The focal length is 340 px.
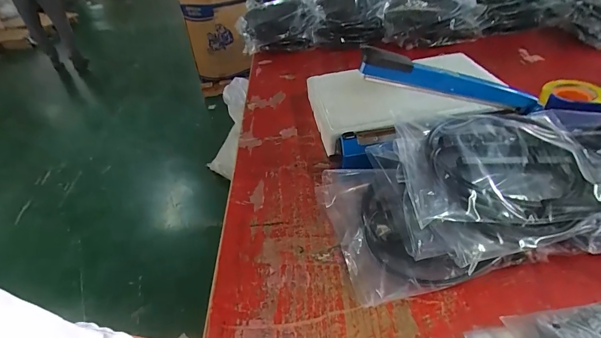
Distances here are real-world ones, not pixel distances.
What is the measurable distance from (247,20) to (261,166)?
770mm

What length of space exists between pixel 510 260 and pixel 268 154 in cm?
49.2

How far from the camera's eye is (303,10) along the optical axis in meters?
1.364

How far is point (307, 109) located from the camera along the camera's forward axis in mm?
901

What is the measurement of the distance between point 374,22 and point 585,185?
0.926 meters

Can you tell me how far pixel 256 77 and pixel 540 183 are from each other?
0.852 m

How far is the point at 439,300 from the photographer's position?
469mm

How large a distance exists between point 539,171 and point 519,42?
879mm

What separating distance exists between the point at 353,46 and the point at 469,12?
0.405 meters

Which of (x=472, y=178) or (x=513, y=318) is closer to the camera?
(x=513, y=318)

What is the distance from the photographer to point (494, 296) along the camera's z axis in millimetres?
471

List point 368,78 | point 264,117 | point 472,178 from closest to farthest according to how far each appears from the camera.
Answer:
point 472,178
point 368,78
point 264,117

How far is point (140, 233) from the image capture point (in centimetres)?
161.8

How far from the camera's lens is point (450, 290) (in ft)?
1.563

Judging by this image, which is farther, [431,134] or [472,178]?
[431,134]

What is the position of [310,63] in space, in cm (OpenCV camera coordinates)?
(3.3, -34.9, 111.2)

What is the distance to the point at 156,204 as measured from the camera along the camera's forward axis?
5.789 feet

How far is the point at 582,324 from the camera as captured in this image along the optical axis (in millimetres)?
394

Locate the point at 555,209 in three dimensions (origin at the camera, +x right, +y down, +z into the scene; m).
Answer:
(0.358, 0.057, 0.472)

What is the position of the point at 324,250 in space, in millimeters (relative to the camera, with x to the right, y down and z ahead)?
(39, 134, 549)

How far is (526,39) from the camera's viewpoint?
1.174m

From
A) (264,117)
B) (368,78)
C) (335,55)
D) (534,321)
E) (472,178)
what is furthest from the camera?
(335,55)

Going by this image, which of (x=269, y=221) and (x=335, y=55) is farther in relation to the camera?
(x=335, y=55)
